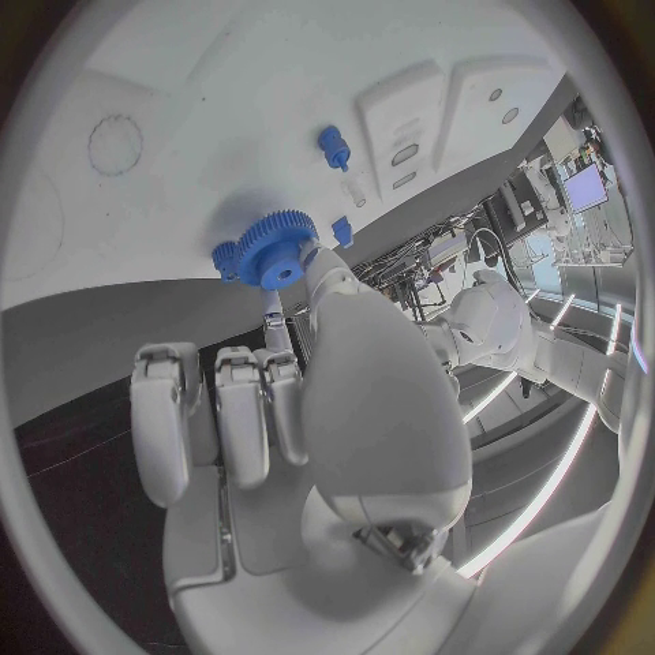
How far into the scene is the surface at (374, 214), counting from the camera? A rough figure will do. 21 cm
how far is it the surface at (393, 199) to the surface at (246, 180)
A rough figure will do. 17 cm
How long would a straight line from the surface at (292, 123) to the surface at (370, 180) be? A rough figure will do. 10 cm
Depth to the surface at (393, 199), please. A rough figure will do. 19 cm
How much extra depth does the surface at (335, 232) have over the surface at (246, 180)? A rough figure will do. 10 cm
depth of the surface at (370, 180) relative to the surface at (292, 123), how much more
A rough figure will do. 7 cm
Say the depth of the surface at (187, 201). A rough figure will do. 7 cm
